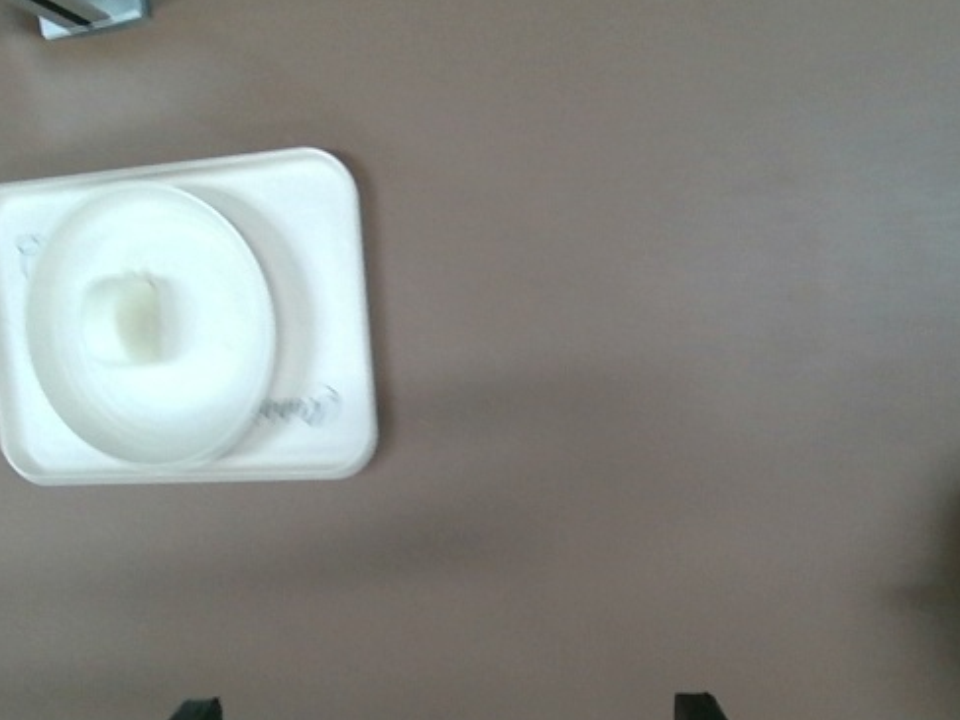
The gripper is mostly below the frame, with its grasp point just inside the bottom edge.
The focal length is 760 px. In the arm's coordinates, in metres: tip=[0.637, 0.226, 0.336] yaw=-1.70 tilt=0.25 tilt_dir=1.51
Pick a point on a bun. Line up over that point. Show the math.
Bun: pixel (124, 317)
Spot straight below the gripper: (609, 454)
Gap right in the image ~ -0.321 m
Gap up in the image ~ 0.092 m
Image right, in the arm's axes = (cos(yaw), sin(yaw)) = (cos(-1.70), sin(-1.70)) = (-0.129, -0.992)
Image up, in the arm's axes = (-sin(yaw), cos(yaw)) = (0.992, -0.129)
Move = gap right * image right + gap up * image up = -0.321 * (-0.129, -0.992) + 0.092 * (0.992, -0.129) = (0.133, 0.307) m
New position = tip + move = (0.637, 0.226) + (0.133, 0.307) = (0.770, 0.533) m
Length of the move = sqrt(0.133**2 + 0.307**2) = 0.335 m
Lined up before moving (within 0.02 m)? 0.335 >= 0.02, so no
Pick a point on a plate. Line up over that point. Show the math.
Plate: pixel (239, 380)
Spot straight below the gripper: (609, 454)
Gap right in the image ~ -0.257 m
Gap up in the image ~ 0.048 m
Image right, in the arm's axes = (cos(yaw), sin(yaw)) = (cos(-1.70), sin(-1.70)) = (-0.129, -0.992)
Image up, in the arm's axes = (-sin(yaw), cos(yaw)) = (0.992, -0.129)
Move = gap right * image right + gap up * image up = -0.257 * (-0.129, -0.992) + 0.048 * (0.992, -0.129) = (0.081, 0.249) m
New position = tip + move = (0.637, 0.226) + (0.081, 0.249) = (0.718, 0.475) m
Length of the move = sqrt(0.081**2 + 0.249**2) = 0.262 m
Lined up before moving (within 0.02 m)? 0.262 >= 0.02, so no
